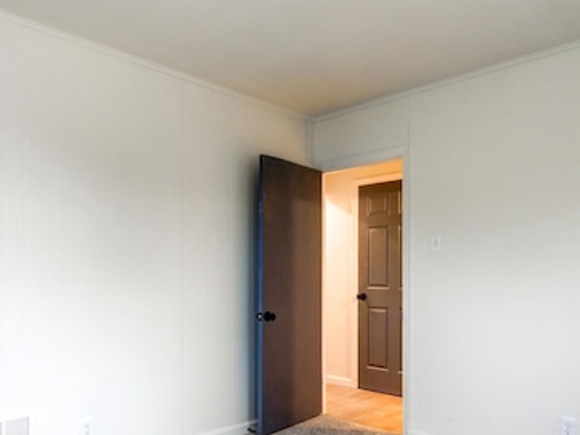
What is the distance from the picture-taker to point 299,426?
3.87 m

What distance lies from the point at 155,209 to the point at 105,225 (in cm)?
37

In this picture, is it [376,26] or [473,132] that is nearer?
[376,26]

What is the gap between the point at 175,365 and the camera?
10.8 ft

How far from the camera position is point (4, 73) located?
262cm

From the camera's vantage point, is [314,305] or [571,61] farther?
[314,305]

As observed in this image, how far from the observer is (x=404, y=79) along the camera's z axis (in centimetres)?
367

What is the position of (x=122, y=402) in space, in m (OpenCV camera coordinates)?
(-1.02, 1.13, 2.97)

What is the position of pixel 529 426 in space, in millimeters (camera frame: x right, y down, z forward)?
(1466, 1291, 3146)

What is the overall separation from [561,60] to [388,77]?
3.33 ft

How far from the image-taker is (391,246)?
5.31 meters

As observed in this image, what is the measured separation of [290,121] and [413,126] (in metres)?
1.03

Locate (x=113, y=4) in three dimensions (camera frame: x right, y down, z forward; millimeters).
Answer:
(-886, -1055, 2595)

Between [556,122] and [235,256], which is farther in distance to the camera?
[235,256]

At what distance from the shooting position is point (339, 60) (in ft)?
10.9

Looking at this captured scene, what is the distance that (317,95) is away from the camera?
3948 millimetres

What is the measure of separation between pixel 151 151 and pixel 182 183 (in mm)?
301

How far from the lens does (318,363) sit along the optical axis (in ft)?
13.7

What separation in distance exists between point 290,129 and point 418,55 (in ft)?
4.38

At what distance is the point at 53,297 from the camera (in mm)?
2695

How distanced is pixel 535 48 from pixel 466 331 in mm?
1791
